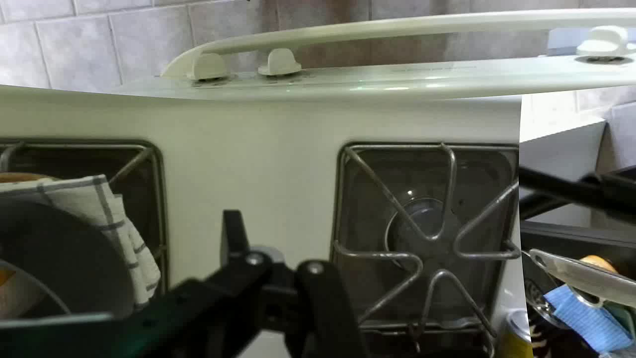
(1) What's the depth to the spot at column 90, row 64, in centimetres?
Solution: 133.5 centimeters from the camera.
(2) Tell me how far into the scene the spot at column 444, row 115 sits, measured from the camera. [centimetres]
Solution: The spot at column 444, row 115 sits about 34.2 centimeters away.
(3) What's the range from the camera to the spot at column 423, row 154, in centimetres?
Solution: I'd estimate 35.6 centimeters.
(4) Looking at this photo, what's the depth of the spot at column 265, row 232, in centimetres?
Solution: Roughly 38.5 centimeters.
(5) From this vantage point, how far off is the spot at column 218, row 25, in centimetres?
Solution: It's about 122.6 centimeters away.
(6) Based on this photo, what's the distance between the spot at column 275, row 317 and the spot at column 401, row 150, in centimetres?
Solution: Around 27.9 centimeters, point to point.
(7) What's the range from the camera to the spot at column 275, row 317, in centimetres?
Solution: 10.4 centimeters from the camera.
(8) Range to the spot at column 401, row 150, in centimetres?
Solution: Maybe 35.8 centimeters.
